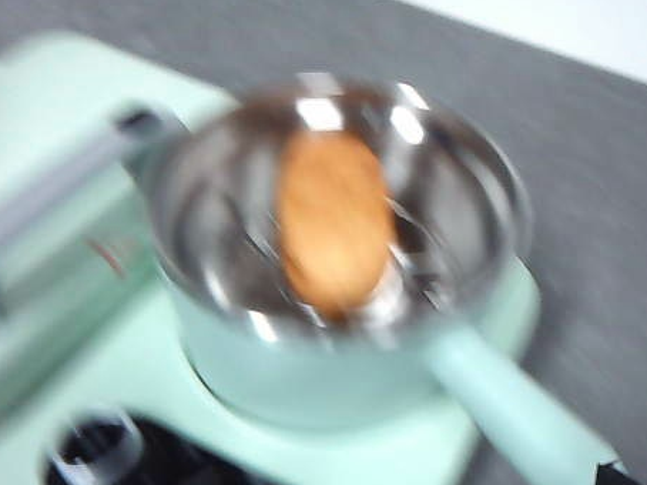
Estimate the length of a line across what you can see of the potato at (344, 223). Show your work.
True span ≈ 4.9 cm
Edges: (278, 229), (393, 219)
Span in pixels = √((393 - 278)² + (229 - 219)²) = 115 px
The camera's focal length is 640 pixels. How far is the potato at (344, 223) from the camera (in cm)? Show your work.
Distance from the camera = focal length × true span / span in pixels = 640 × 4.9 / 115 = 27.3 cm
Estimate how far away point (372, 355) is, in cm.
24.1
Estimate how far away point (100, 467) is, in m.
0.260
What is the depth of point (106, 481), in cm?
26.0
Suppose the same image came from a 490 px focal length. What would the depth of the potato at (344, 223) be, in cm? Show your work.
Distance from the camera = focal length × true span / span in pixels = 490 × 4.9 / 115 = 20.9 cm
